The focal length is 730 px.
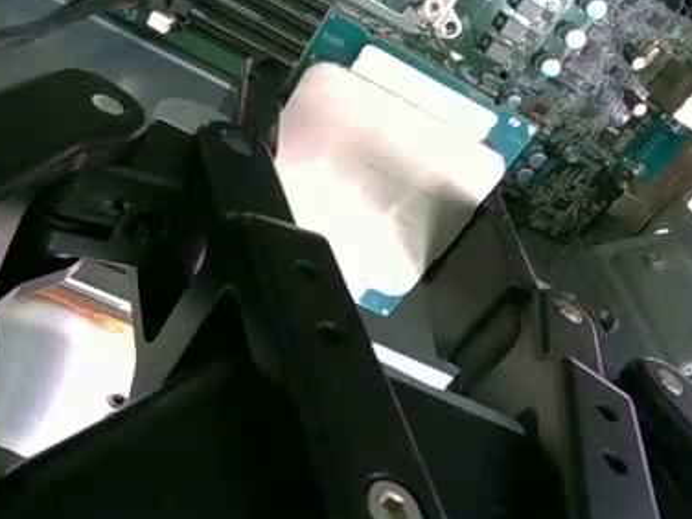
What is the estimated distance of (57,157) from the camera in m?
0.094

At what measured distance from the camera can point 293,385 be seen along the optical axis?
0.250ft

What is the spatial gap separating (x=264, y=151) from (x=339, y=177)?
1.38 inches

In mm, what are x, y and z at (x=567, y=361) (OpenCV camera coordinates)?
(32, 15, 110)

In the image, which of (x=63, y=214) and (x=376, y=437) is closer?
(x=376, y=437)

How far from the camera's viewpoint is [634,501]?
8.9cm

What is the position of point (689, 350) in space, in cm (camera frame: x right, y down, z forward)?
(11.0, 2.9, 24.3)

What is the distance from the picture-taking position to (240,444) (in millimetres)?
76

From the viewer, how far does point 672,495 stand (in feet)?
0.368

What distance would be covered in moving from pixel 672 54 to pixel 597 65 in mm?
31

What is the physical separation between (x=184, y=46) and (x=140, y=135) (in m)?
0.198

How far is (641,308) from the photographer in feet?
0.893

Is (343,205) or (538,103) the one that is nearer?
(343,205)

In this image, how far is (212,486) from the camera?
0.071 m

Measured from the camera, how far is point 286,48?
29.5 cm

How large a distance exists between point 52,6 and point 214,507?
25.8 centimetres

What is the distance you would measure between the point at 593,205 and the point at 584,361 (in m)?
0.241

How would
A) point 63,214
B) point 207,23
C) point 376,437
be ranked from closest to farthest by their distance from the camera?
point 376,437 < point 63,214 < point 207,23

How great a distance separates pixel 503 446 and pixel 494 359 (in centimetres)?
3.3

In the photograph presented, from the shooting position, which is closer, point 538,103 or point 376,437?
point 376,437

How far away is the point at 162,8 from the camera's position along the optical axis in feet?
0.884

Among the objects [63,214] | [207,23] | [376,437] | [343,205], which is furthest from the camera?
[207,23]

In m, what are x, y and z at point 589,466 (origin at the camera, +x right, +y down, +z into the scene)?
(0.029, 0.024, 0.090)
